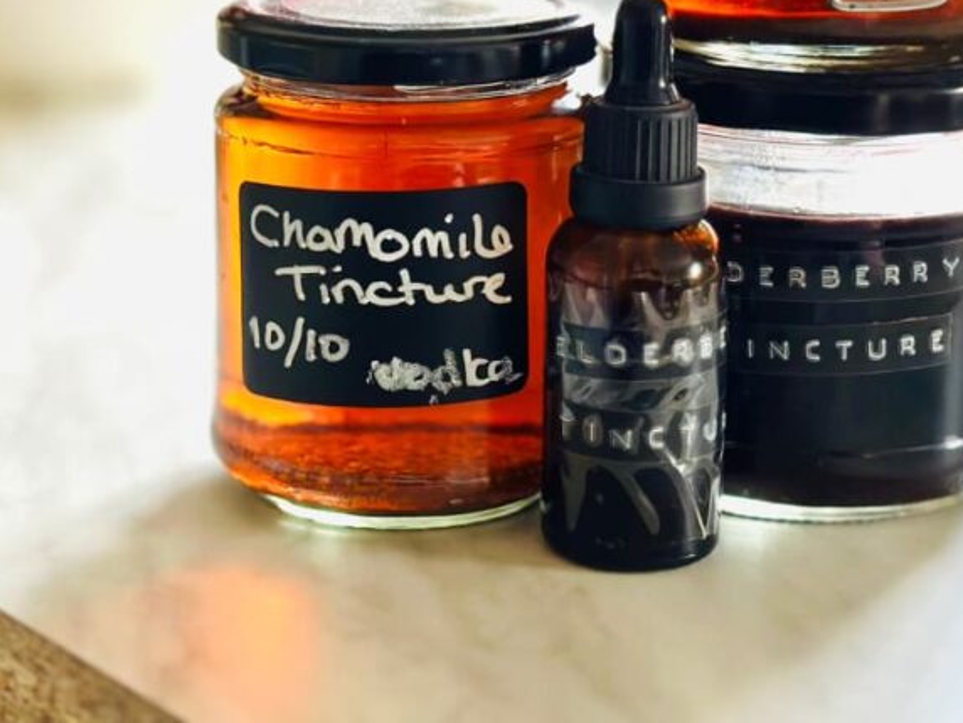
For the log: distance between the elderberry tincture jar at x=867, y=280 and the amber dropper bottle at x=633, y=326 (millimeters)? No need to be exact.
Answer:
Around 47 mm
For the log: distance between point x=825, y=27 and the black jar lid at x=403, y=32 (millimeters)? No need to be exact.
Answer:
Around 79 mm
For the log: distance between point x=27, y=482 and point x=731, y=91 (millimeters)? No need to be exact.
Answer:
Around 163 mm
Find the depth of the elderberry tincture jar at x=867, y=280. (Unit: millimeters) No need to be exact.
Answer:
Around 552 mm
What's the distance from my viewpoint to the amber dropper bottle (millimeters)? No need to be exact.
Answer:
Around 538 mm
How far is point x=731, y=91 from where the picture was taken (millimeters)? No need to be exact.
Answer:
Around 557 mm
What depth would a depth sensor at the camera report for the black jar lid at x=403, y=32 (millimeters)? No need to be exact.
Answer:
Around 554 mm
